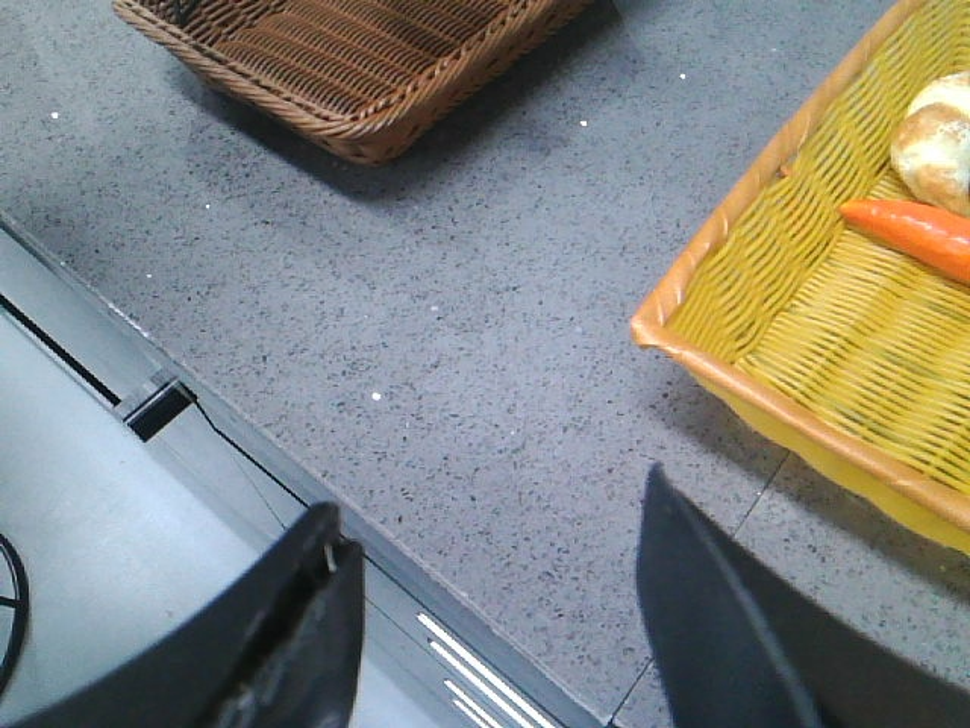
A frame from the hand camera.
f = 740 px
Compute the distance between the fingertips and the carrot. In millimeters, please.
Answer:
362
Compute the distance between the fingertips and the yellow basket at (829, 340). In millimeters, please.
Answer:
310
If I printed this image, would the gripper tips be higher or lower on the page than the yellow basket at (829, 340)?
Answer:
lower
